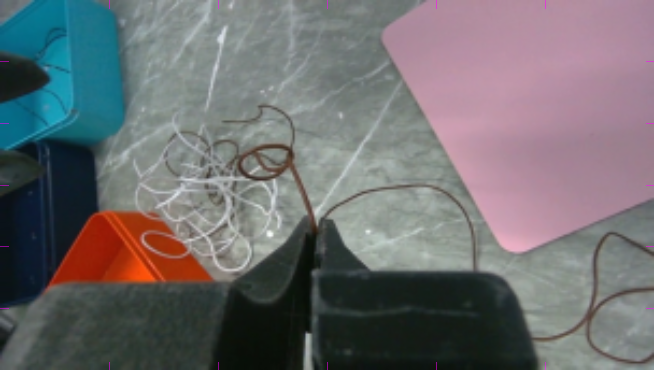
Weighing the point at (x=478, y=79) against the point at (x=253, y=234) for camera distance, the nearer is the point at (x=478, y=79).
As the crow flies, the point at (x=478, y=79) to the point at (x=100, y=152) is 17.8 inches.
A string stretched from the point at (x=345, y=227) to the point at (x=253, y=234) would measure 3.8 inches.
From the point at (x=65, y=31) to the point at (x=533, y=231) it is 24.9 inches.
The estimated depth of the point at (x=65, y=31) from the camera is 18.7 inches.
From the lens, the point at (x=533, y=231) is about 9.4 inches away.
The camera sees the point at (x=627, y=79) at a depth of 9.0 inches.
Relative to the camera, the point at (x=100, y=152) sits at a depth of 17.0 inches.
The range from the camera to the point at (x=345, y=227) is 11.7 inches.
